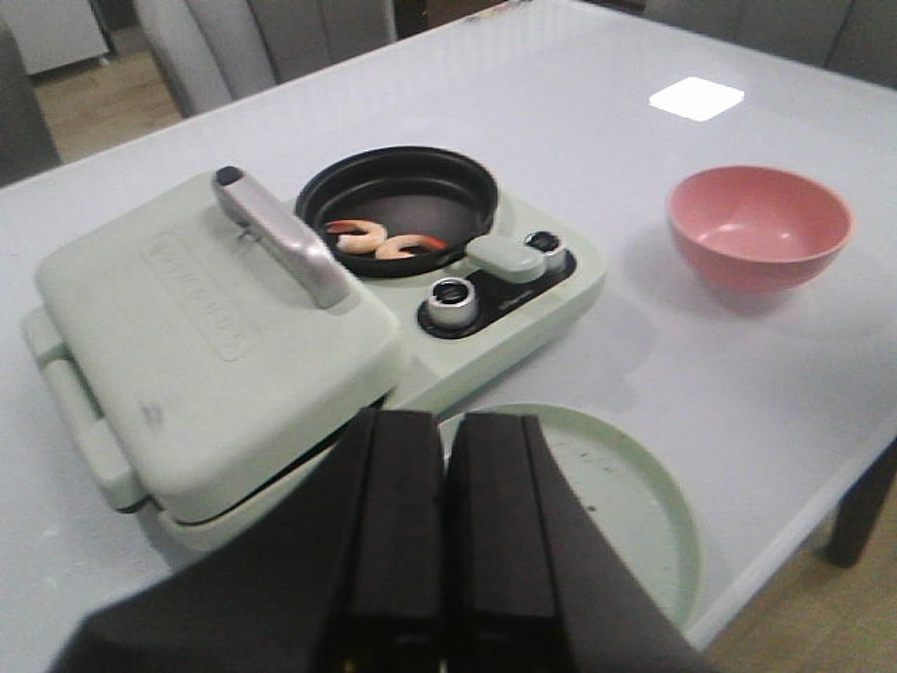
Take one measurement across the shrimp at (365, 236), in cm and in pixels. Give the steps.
Actual span ≈ 3.8 cm
Opposite edges: (338, 236), (386, 236)
Span in pixels = 386 − 338 = 48 px
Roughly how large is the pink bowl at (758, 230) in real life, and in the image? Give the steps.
Actual span ≈ 13.2 cm
Opposite edges: (670, 228), (851, 228)
Span in pixels = 851 − 670 = 181 px
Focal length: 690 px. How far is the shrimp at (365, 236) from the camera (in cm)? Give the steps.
Depth = focal length × actual span / span in pixels = 690 × 3.8 / 48 = 54.6 cm
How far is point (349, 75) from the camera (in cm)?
93.6
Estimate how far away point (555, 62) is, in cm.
91.9
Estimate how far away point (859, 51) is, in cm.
100.7
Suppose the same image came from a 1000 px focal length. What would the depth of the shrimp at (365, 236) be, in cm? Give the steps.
Depth = focal length × actual span / span in pixels = 1000 × 3.8 / 48 = 79.2 cm
